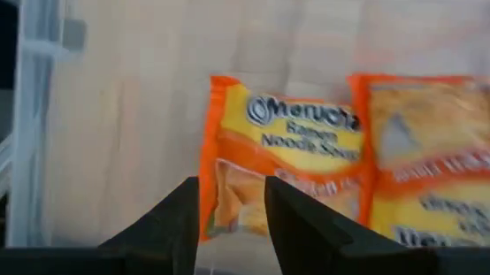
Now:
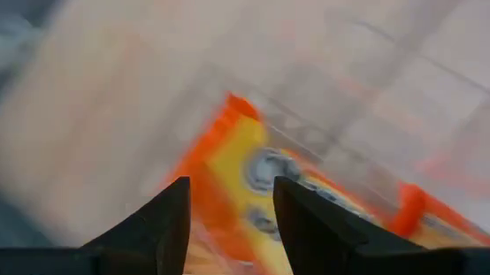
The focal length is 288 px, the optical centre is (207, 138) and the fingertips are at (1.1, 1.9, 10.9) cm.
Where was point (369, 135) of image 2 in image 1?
[306, 58]
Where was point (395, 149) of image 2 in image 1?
[328, 57]
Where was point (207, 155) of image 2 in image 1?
[218, 122]
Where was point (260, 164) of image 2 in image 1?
[255, 105]
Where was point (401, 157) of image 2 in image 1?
[336, 60]
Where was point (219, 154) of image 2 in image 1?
[224, 117]
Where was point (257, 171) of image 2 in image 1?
[256, 110]
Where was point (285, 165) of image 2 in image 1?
[270, 99]
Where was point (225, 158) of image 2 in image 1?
[230, 117]
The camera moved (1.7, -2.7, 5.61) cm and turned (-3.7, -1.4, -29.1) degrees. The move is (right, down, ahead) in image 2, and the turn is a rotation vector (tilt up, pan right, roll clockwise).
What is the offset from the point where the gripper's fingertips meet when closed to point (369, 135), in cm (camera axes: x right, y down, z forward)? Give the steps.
In image 1: (306, 58)
Lens distortion: small
Corrected for the turn = (306, 58) rotated by (3.7, 1.4, 29.1) degrees = (347, 99)
Disparity in y = 99 - 135 = -36 px
Pixels from centre = 99 - 138 = -39 px
Depth = (focal length * move down - pixels from centre * move ahead) / disparity = (288 * (-2.7) - (-39) * 5.61) / (-36) = (-777.6 - (-218.79)) / (-36) = -558.81 / (-36) = 15.5 cm
Right of the camera = (x - centre x) * depth / focal length = (369 - 207) * 15.5 / 288 = 8.7 cm
Down from the camera = (y - centre y) * depth / focal length = (135 - 138) * 15.5 / 288 = -0.2 cm
From the fingertips = (right, down, depth) - fingertips = (8.7, -0.2, 15.5) - (1.1, 1.9, 10.9) = (7.6, -2.1, 4.6) cm
Between the fingers? no
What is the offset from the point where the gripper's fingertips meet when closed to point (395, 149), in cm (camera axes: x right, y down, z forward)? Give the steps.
In image 1: (328, 57)
Lens distortion: small
Corrected for the turn = (328, 57) rotated by (3.7, 1.4, 29.1) degrees = (367, 110)
Disparity in y = 110 - 149 = -39 px
Pixels from centre = 110 - 138 = -28 px
Depth = (focal length * move down - pixels from centre * move ahead) / disparity = (288 * (-2.7) - (-28) * 5.61) / (-39) = (-777.6 - (-157.08)) / (-39) = -620.52 / (-39) = 15.9 cm
Right of the camera = (x - centre x) * depth / focal length = (395 - 207) * 15.9 / 288 = 10.4 cm
Down from the camera = (y - centre y) * depth / focal length = (149 - 138) * 15.9 / 288 = 0.6 cm
From the fingertips = (right, down, depth) - fingertips = (10.4, 0.6, 15.9) - (1.1, 1.9, 10.9) = (9.3, -1.3, 5.0) cm
Between the fingers? no
